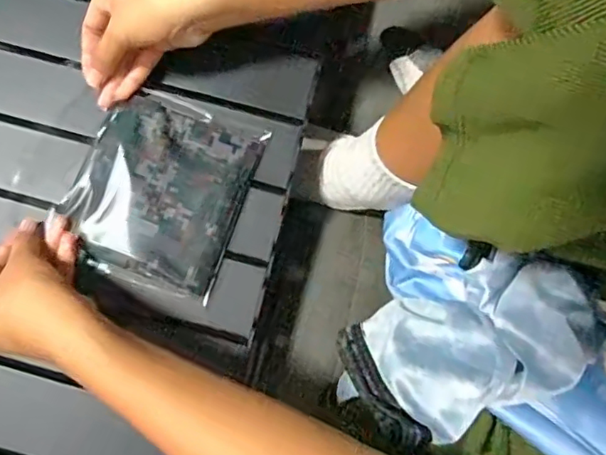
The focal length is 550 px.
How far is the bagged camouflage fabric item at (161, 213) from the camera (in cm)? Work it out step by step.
Endpoints: (187, 105), (119, 281)
Real size ≈ 14.4 cm
Size in pixels = √((187 − 119)² + (281 − 105)²) = 189 px
Distance = focal length × real size / size in pixels = 550 × 14.4 / 189 = 41.9 cm
